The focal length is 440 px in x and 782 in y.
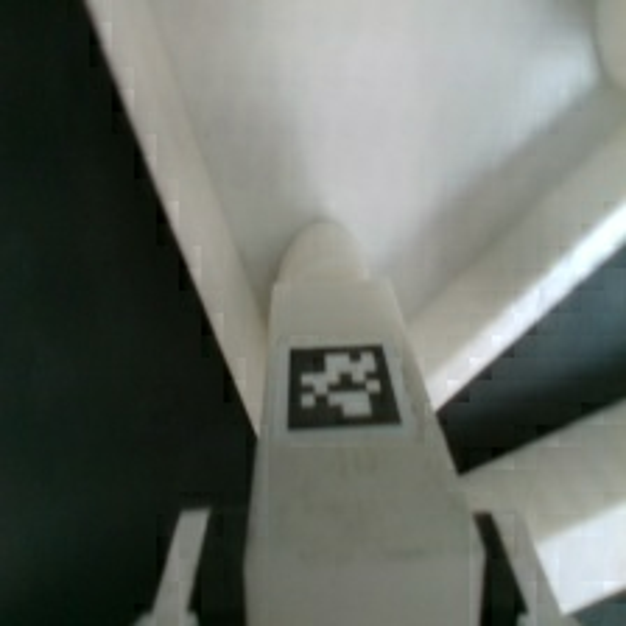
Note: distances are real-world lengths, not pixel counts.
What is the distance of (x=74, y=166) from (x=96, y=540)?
7.8 centimetres

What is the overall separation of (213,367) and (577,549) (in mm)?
125

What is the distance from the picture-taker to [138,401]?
154 millimetres

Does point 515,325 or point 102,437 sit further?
point 102,437

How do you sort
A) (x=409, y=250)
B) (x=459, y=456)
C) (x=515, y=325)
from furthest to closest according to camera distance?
(x=459, y=456) → (x=409, y=250) → (x=515, y=325)

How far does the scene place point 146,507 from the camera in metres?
0.163

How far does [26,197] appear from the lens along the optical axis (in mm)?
138

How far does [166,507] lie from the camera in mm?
163

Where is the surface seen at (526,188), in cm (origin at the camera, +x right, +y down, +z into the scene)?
(6.8, -2.2, 14.5)

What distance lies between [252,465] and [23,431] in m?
0.079

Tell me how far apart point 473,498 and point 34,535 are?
161 mm

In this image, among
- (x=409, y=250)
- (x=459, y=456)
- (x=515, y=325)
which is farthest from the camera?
(x=459, y=456)

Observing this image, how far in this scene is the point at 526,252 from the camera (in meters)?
0.133

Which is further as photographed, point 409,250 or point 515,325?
point 409,250

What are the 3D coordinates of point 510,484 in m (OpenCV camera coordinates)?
(0.070, 0.036, 0.161)

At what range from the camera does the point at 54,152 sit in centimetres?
13.6

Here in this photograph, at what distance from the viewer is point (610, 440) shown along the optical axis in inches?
6.29

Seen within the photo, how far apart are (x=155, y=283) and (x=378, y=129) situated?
0.256 feet

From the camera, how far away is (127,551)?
0.166 meters

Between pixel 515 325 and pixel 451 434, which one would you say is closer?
pixel 515 325

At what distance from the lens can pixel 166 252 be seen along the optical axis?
0.473 ft

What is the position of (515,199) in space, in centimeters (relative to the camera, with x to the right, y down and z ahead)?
(6.5, -2.0, 14.5)
